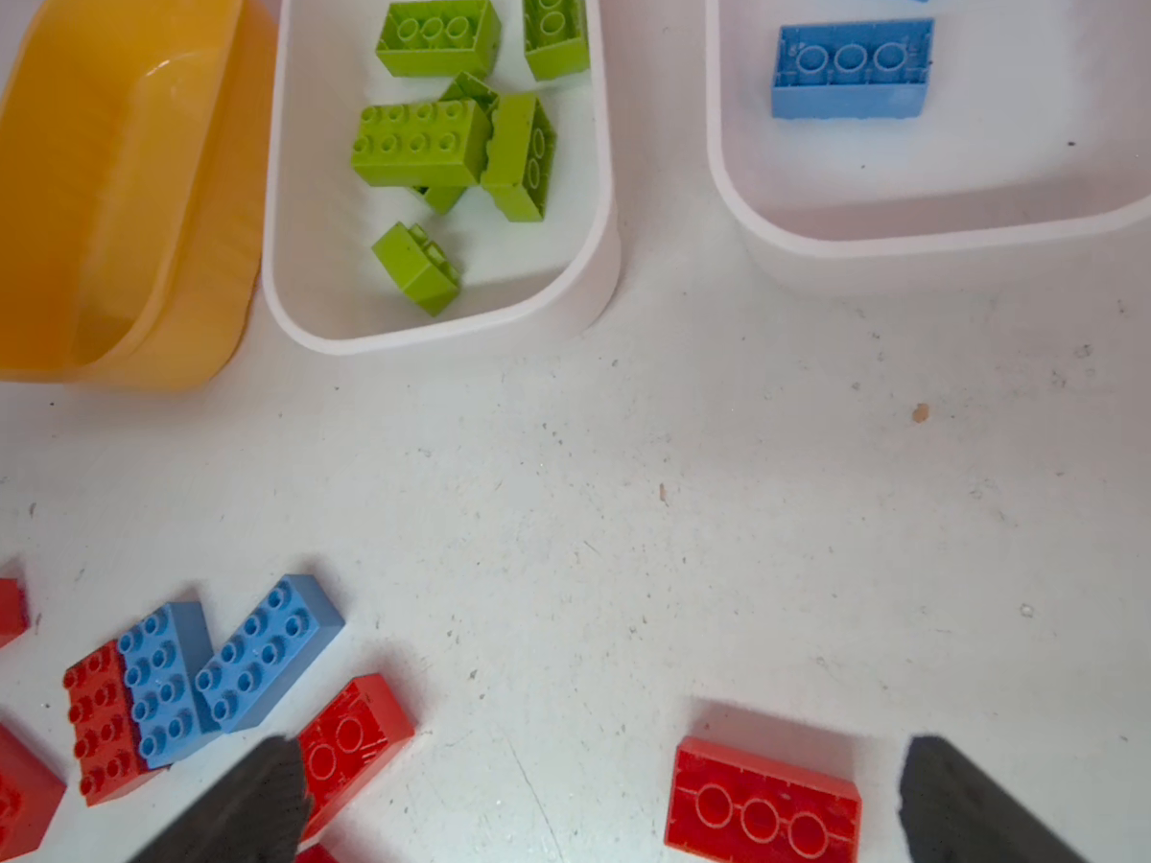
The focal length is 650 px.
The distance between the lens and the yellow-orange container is 41.3 centimeters.
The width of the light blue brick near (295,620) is 3.4 centimeters.
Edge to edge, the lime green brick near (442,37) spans 4.2 centimeters.
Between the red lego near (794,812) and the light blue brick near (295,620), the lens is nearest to the red lego.
